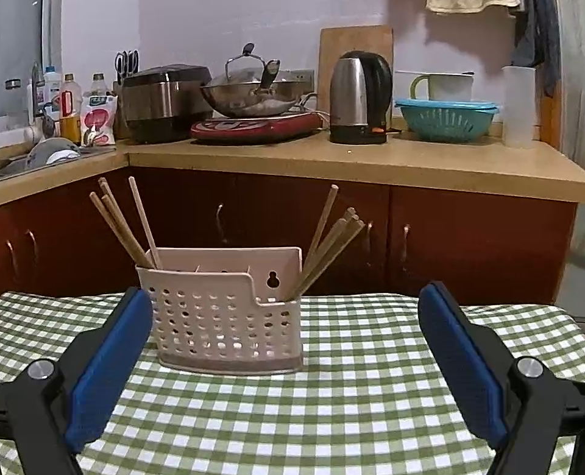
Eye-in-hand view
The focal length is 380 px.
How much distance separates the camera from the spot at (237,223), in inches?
~34.0 in
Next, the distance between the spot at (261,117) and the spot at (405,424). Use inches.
~33.1 in
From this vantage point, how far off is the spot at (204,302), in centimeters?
~39.6 cm
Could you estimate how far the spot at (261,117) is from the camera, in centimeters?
~97.5 cm
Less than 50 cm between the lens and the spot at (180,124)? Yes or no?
no
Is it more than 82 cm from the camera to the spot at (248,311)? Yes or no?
no
